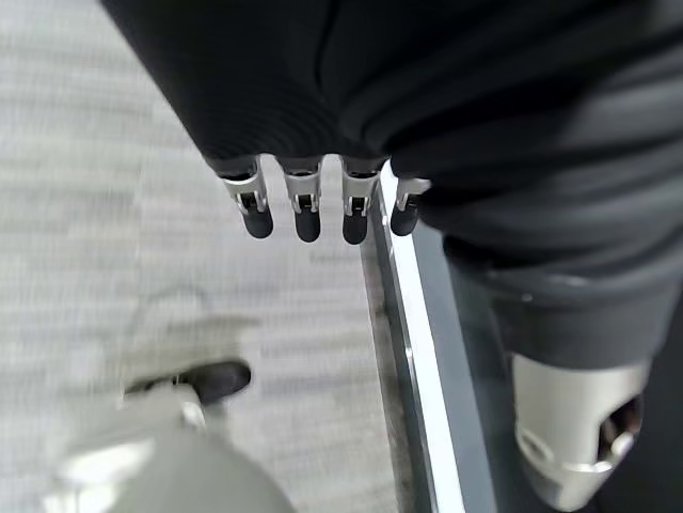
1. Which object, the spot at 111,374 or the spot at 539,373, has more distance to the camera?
I think the spot at 111,374.
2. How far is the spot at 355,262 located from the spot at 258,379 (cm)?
29.7 cm
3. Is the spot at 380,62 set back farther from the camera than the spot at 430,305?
No
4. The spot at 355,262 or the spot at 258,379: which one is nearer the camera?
The spot at 258,379 is the nearer one.
